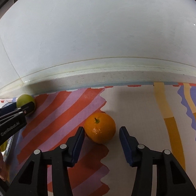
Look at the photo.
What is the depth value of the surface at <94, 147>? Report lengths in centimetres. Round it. 11
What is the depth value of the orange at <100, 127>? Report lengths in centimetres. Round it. 10
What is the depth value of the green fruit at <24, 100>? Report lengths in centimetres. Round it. 15
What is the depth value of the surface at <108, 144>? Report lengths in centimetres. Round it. 11
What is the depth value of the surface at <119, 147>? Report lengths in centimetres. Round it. 11
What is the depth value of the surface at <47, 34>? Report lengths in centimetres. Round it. 11
